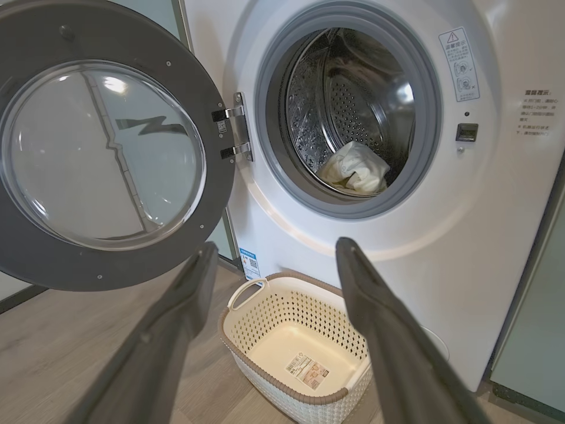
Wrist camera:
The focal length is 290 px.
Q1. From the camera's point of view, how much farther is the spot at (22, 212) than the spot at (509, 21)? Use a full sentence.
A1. Relative to the spot at (509, 21), the spot at (22, 212) is further back by 11.8 cm.

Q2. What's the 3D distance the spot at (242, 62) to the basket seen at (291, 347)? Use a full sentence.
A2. The direct distance between the spot at (242, 62) and the basket seen at (291, 347) works out to 61.0 cm.

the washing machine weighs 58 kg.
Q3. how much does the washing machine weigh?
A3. the washing machine weighs 58 kg.

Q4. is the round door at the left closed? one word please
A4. no

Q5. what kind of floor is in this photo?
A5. wood-look flooring, greyish brown

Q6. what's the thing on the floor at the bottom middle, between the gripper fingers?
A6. it's a cream plastic laundry basket with holes in its sides.

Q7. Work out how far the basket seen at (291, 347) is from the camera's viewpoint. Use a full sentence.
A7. Seen from the camera, the basket seen at (291, 347) lies at a depth of 66.3 cm.

